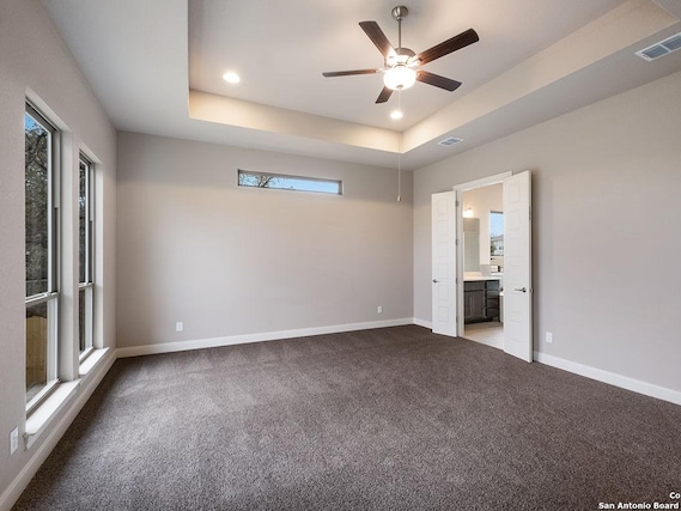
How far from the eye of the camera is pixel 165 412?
288 cm

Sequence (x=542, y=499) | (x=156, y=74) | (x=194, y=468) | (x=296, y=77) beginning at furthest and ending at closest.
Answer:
(x=296, y=77) → (x=156, y=74) → (x=194, y=468) → (x=542, y=499)

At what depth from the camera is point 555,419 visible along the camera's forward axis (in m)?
2.60

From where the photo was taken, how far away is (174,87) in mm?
3307

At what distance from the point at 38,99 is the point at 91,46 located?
0.77 m

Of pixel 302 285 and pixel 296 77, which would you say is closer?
pixel 296 77

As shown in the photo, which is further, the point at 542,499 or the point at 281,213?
the point at 281,213

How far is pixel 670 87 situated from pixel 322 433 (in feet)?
14.1

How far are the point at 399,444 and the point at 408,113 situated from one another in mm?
4083

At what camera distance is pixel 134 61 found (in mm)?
2880

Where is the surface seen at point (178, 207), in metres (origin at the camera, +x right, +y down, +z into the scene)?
(-2.25, -0.67, 4.66)

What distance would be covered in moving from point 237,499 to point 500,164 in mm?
4718

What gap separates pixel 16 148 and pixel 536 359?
519 centimetres

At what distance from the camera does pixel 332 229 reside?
557 centimetres

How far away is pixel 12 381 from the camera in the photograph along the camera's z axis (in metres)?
1.89

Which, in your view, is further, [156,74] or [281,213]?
[281,213]

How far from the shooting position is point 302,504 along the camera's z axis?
1.78 meters

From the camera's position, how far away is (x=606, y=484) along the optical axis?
6.06 ft

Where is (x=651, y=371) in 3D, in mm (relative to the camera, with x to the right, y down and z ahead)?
(3003, 1117, 2998)

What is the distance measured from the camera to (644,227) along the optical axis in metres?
3.04

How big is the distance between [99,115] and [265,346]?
344 centimetres

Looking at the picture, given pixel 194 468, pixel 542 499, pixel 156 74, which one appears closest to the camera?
pixel 542 499

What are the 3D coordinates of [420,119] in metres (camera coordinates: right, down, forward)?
(1.19, -2.02, 4.75)
